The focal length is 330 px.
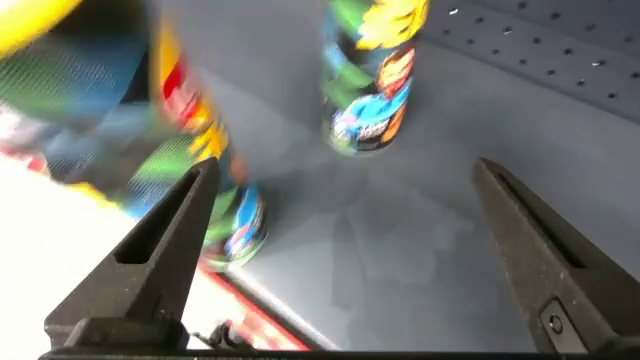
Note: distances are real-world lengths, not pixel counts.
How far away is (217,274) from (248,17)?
28.3 cm

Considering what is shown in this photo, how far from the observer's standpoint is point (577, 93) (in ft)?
0.907

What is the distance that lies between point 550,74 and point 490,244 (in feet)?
0.533

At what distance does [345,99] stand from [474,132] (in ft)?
0.416

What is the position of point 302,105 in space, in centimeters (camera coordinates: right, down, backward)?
(-1.9, -7.0, -30.3)

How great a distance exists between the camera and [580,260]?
3.01 inches

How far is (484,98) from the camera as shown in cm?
29.2

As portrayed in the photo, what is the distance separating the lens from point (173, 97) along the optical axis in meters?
0.107

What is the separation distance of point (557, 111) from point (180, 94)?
0.308m

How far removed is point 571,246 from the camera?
8.0 centimetres

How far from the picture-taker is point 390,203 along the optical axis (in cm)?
24.9

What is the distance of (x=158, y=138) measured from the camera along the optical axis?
11.3 centimetres

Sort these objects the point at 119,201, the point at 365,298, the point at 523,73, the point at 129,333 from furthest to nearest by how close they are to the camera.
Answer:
the point at 523,73 > the point at 365,298 > the point at 119,201 > the point at 129,333

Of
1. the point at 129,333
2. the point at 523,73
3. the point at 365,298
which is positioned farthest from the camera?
the point at 523,73

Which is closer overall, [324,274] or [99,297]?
[99,297]

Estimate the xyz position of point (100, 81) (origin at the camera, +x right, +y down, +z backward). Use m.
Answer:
(-0.058, -0.026, -0.083)

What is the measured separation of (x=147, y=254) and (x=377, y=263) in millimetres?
170

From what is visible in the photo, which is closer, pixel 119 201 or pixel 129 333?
pixel 129 333

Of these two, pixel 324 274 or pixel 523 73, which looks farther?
pixel 523 73

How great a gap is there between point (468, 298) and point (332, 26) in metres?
0.191

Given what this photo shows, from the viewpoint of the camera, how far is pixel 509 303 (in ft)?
0.701

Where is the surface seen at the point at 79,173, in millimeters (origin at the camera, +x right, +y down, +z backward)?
(-85, -3, -112)

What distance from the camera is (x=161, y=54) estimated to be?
0.316 ft
